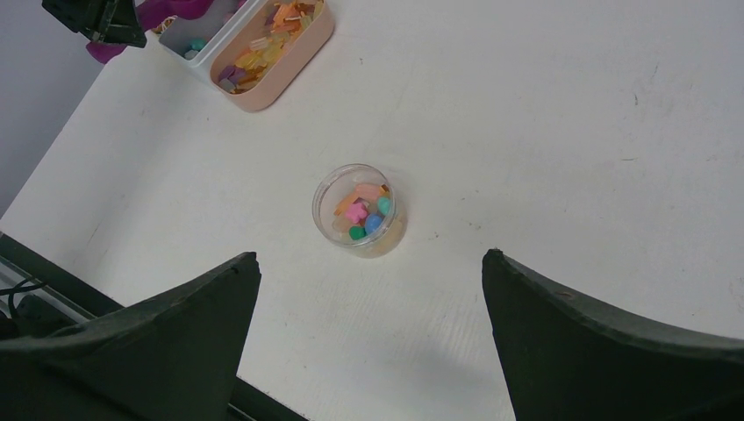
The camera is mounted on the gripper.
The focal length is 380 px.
Range to the orange container near x=254, y=100? Use centimeters. No need to be exact.

It's 50 cm away.

For alignment with the orange container near x=254, y=100, what lateral step should the arm take? Use centimeters. No need to be exact.

Probably 15 cm to the left.

